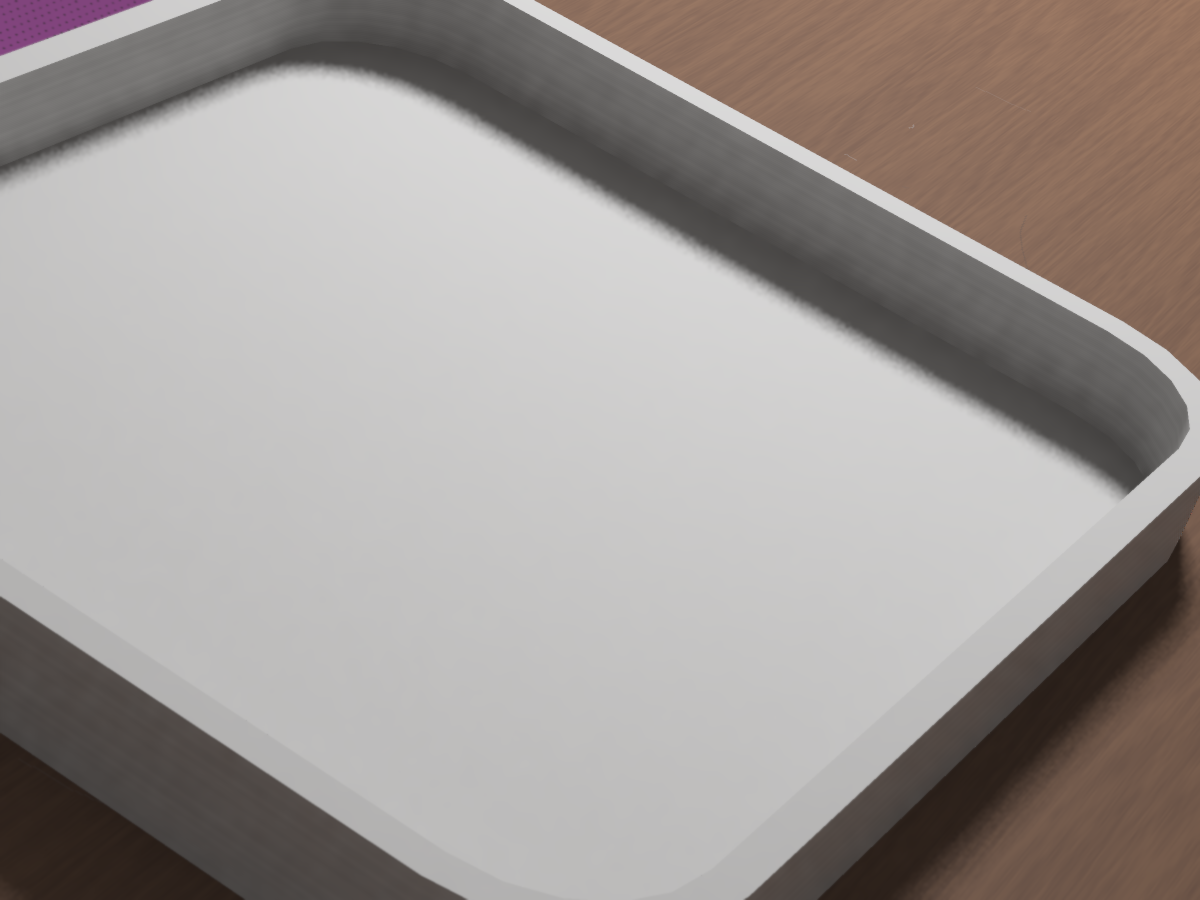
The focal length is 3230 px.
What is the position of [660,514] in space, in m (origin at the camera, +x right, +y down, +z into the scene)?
(0.011, 0.012, 0.606)

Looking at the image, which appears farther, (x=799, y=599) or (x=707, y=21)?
(x=707, y=21)

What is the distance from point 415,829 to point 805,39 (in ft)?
1.147

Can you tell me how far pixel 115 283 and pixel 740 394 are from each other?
0.127m

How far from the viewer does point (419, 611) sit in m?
0.559

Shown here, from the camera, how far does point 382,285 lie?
25.47 inches

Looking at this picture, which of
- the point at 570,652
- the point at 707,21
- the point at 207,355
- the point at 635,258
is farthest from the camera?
the point at 707,21

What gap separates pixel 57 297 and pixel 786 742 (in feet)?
0.540

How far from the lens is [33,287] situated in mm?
610

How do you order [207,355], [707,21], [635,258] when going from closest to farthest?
[207,355] → [635,258] → [707,21]

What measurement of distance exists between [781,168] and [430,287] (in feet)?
0.303

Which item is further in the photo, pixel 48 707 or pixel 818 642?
pixel 818 642

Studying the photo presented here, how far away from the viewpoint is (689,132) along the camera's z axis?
2.326 feet

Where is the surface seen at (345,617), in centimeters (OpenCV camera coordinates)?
(-4.3, 2.9, 55.2)

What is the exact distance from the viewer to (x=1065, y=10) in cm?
87.3

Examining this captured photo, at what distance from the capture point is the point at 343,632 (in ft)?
1.799

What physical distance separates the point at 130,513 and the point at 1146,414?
0.224 m

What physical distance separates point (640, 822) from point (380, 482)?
9.4 centimetres

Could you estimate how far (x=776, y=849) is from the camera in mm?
498

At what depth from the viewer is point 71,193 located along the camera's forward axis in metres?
0.643

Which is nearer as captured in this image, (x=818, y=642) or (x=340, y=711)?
(x=340, y=711)

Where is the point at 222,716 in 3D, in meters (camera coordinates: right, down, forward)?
(-0.057, 0.040, 0.487)

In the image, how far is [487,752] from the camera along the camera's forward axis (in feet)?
1.747
